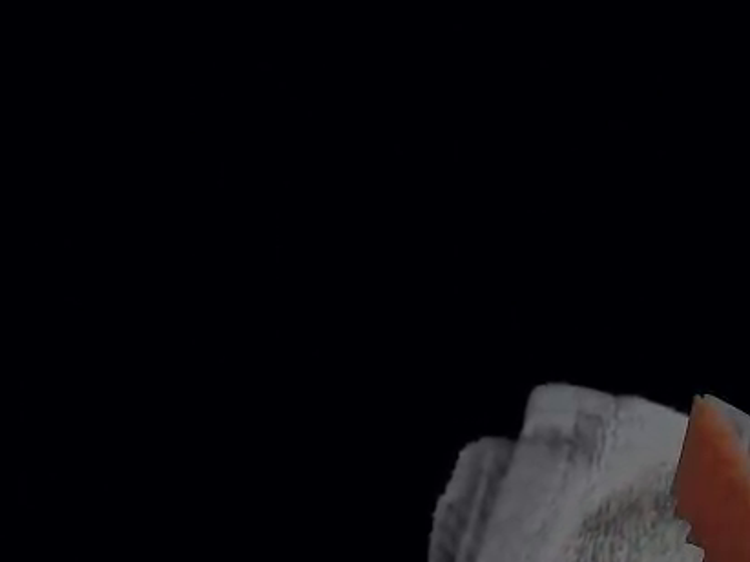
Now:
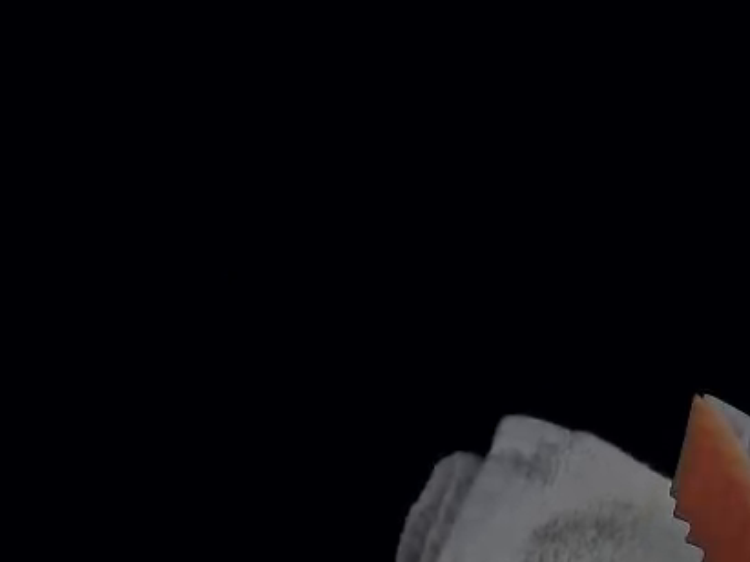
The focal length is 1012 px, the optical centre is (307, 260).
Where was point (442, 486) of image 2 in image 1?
[471, 481]
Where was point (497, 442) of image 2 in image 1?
[529, 420]
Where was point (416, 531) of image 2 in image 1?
[448, 530]
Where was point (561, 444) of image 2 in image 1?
[604, 413]
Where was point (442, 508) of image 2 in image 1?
[473, 502]
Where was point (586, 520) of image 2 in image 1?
[643, 502]
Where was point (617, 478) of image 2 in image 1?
[674, 445]
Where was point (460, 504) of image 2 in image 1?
[494, 499]
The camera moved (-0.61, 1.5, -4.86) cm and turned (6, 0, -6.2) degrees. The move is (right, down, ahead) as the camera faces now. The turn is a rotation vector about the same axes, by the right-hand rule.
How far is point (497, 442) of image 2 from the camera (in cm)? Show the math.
Match in image 1: (529, 420)
Lens distortion: small
Corrected for the turn = (529, 420) rotated by (-6, 0, 6.2) degrees = (509, 555)
Shift in y = 555 - 442 = 113 px
Pixels from centre = 555 - 260 = 295 px
Depth = (focal length * move down - pixels from centre * move ahead) / shift = (1012 * 1.5 - 295 * (-4.86)) / 113 = (1518 - (-1433.7)) / 113 = 2951.7 / 113 = 26.1 cm
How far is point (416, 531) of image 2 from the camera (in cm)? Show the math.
Match in image 1: (448, 530)
Lens distortion: too large to triangulate
Depth: about 27.1 cm
